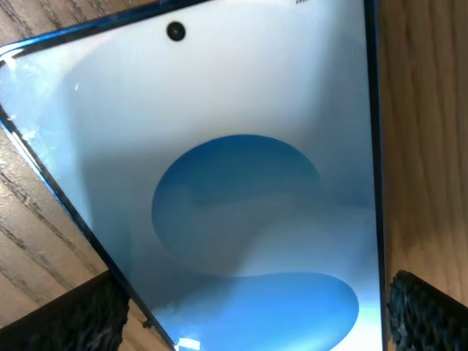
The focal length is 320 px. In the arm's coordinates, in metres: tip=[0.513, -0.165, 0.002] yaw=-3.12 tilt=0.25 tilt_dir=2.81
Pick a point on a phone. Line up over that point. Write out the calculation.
Phone: pixel (185, 110)
Going straight down, the gripper lands at: (257, 287)
Error right in the picture ~ -0.016 m
Error up in the picture ~ 0.055 m
Picture right, in the arm's axes = (cos(yaw), sin(yaw)) = (cos(-3.12), sin(-3.12)) = (-1.000, -0.022)
Picture up, in the arm's axes = (-sin(yaw), cos(yaw)) = (0.022, -1.000)
Move = error right * picture right + error up * picture up = -0.016 * (-1.000, -0.022) + 0.055 * (0.022, -1.000) = (0.017, -0.055) m
Goal = tip + move = (0.513, -0.165) + (0.017, -0.055) = (0.530, -0.220) m
Length of the move = sqrt(0.017**2 + (-0.055)**2) = 0.058 m
Lined up before moving (within 0.02 m)? 0.058 >= 0.02, so no
